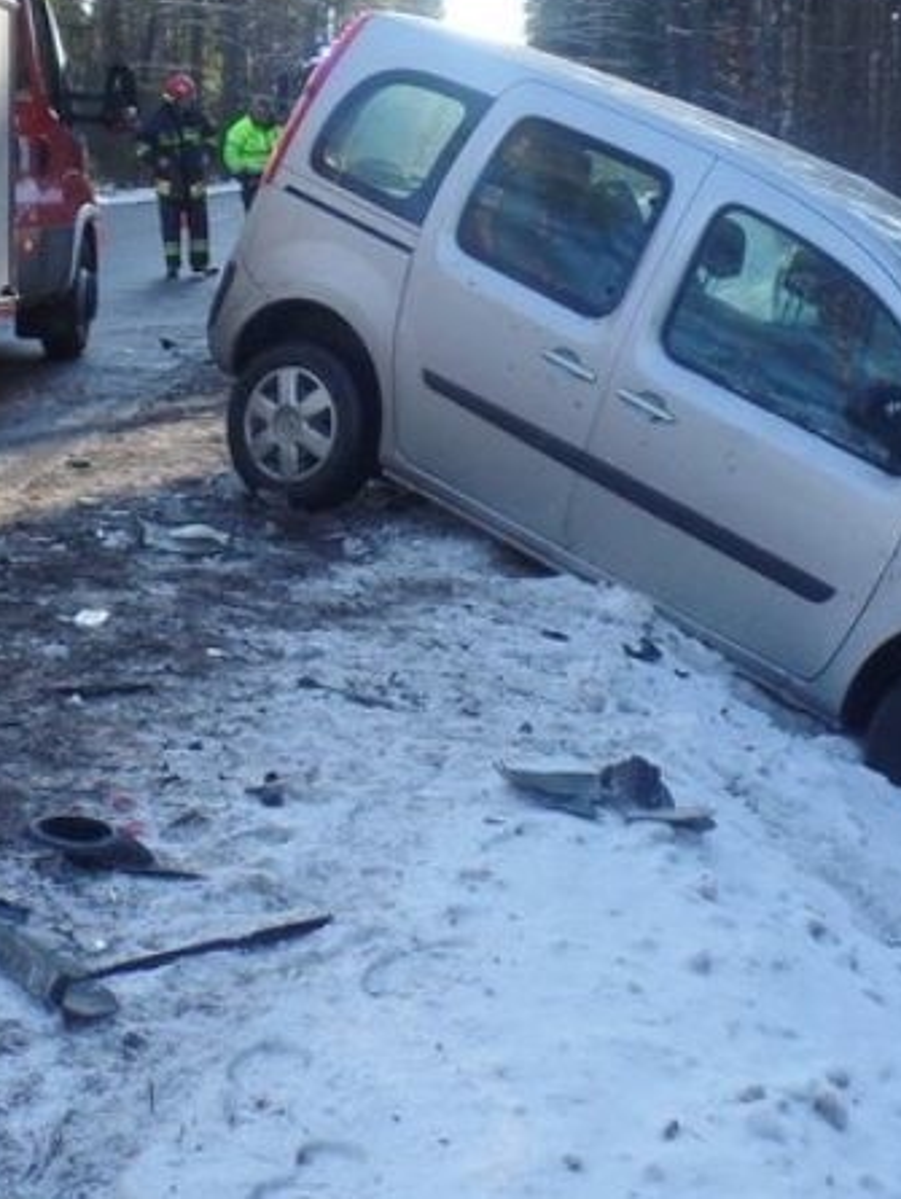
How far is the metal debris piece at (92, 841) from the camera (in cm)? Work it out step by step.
Edges: (30, 830), (153, 855)
Actual size ≈ 29.5 cm
Apparent size = √((153 - 30)² + (855 - 830)²) = 126 px
Focal length ≈ 2080 px
Distance from the camera = focal length · actual size / apparent size = 2080 · 29.5 / 126 = 487.0 cm
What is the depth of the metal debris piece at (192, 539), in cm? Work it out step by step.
Edges: (142, 539), (231, 540)
Actual size ≈ 36.7 cm
Apparent size = √((231 - 142)² + (540 - 539)²) = 89 px
Distance from the camera = focal length · actual size / apparent size = 2080 · 36.7 / 89 = 857.7 cm
